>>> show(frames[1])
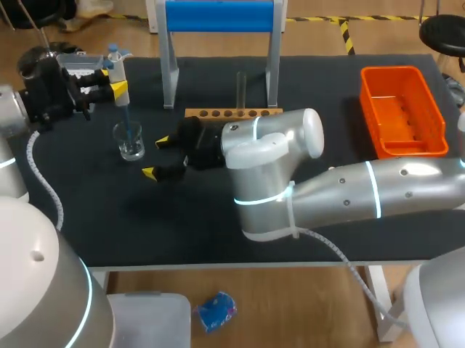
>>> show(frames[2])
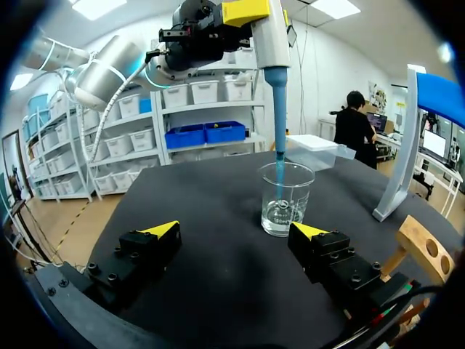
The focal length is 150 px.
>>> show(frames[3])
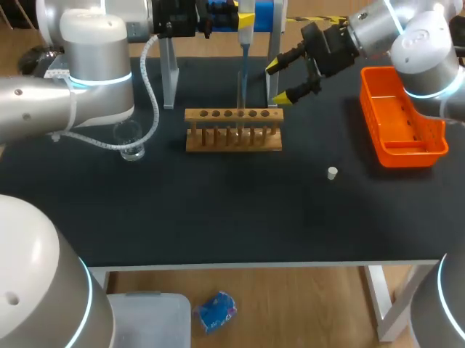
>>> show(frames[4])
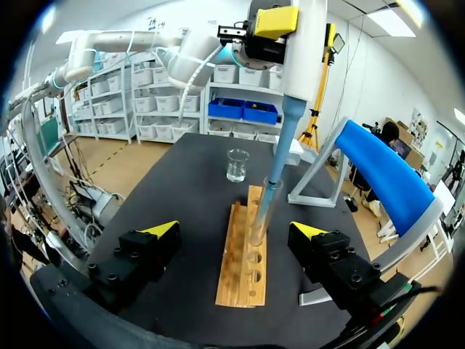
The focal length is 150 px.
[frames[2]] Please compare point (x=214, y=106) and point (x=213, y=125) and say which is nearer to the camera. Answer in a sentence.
Point (x=214, y=106) sits closer.
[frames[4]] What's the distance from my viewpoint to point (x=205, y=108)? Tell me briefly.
Somewhere near 5.9 ft.
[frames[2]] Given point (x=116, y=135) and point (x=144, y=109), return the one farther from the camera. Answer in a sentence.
The farther one is point (x=116, y=135).
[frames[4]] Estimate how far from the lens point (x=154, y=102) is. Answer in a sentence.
The depth is 6.3 ft.
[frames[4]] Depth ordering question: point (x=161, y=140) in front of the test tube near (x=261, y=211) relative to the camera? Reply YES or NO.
NO
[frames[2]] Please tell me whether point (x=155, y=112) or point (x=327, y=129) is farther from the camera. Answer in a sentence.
Point (x=327, y=129) is deeper.
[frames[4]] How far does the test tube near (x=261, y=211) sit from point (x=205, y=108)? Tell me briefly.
Close to 6.1 ft.
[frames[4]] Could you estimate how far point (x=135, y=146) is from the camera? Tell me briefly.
7.0 ft, roughly.
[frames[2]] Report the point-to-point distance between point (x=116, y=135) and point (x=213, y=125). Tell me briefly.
Somewhere around 4.8 ft.
